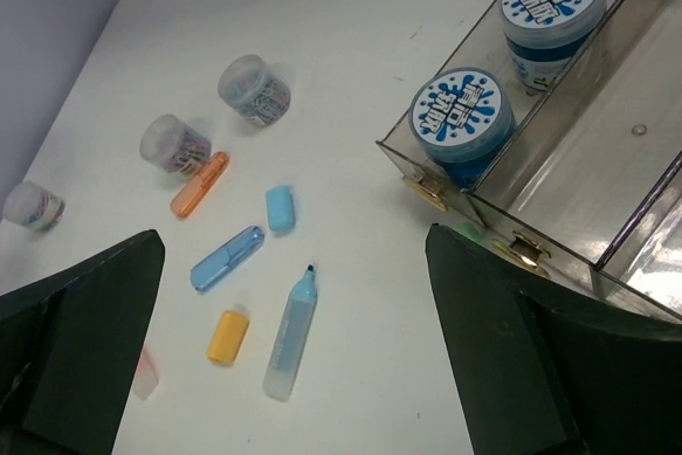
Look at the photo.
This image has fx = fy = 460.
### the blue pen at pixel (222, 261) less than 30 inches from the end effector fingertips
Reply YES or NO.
YES

